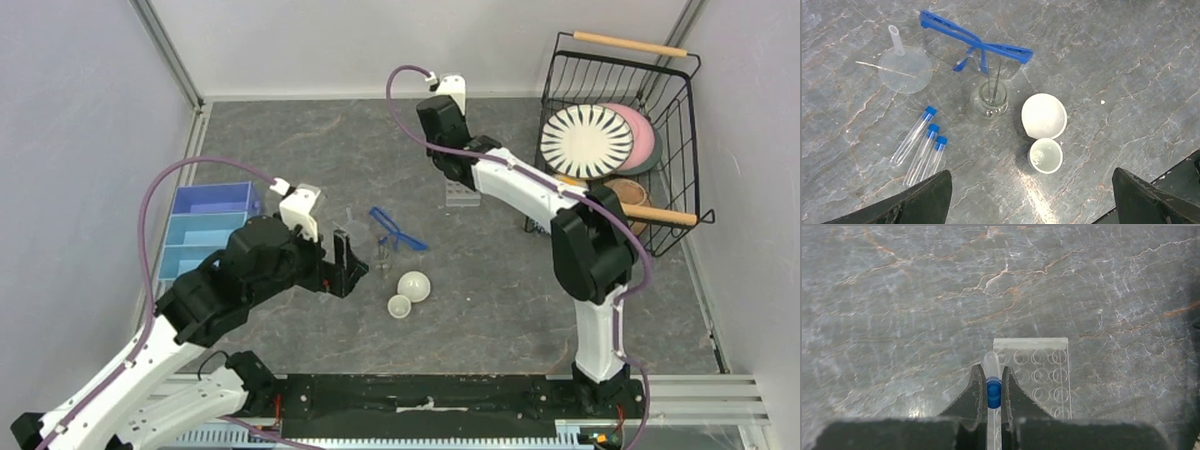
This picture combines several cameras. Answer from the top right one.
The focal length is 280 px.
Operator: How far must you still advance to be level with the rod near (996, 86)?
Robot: 6.4in
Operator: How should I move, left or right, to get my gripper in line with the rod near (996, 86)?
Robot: left
